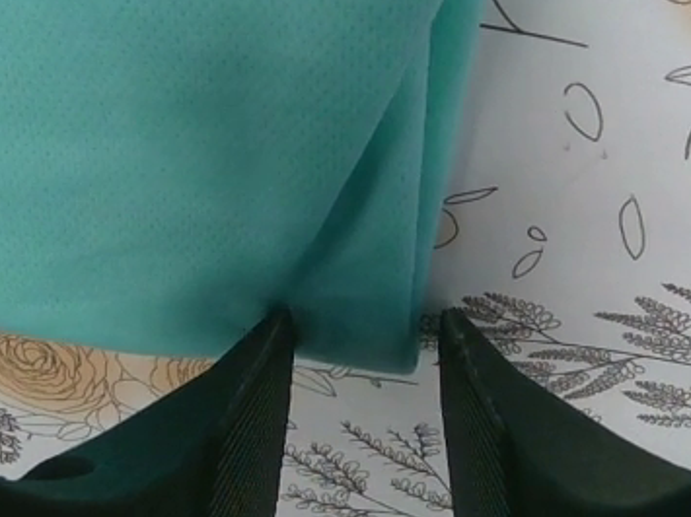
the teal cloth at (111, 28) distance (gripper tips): 0.071 metres
